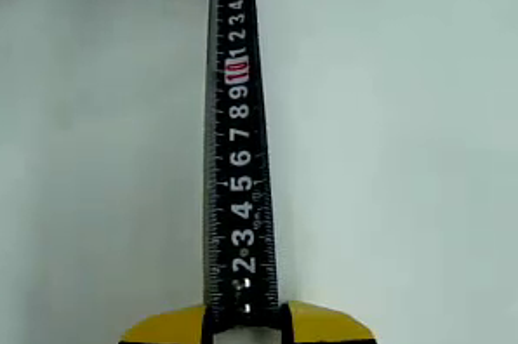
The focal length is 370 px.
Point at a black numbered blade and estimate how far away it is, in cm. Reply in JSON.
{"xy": [240, 271], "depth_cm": 11.7}
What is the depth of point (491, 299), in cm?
12.3
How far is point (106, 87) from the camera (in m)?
0.167
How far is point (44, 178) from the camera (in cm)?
14.8
